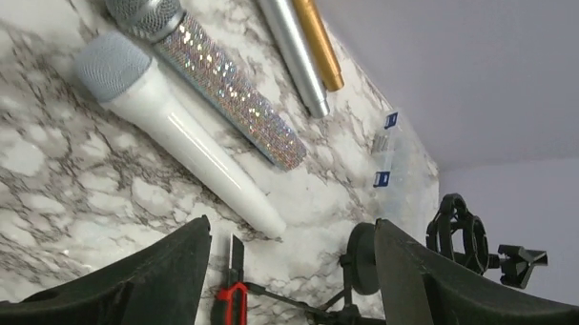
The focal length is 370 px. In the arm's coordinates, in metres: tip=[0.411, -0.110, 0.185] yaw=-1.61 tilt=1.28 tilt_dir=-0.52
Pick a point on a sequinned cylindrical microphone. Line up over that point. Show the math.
Sequinned cylindrical microphone: at (143, 1)
Going straight down, the gripper lands at: (70, 230)
Gap right in the image ≈ 0.014 m
Gap up in the image ≈ 0.159 m
Image right, in the arm's axes = (cos(yaw), sin(yaw)) = (cos(-1.61), sin(-1.61)) = (-0.039, -0.999)
Image up, in the arm's axes = (-sin(yaw), cos(yaw)) = (0.999, -0.039)
Move = gap right × image right + gap up × image up = 0.014 × (-0.039, -0.999) + 0.159 × (0.999, -0.039) = (0.158, -0.020) m
New position = tip + move = (0.411, -0.110) + (0.158, -0.020) = (0.569, -0.130) m
Distance to move = √(0.158² + (-0.020)²) = 0.159 m
Lined up to begin with (within 0.02 m)? 0.159 ≥ 0.02, so no
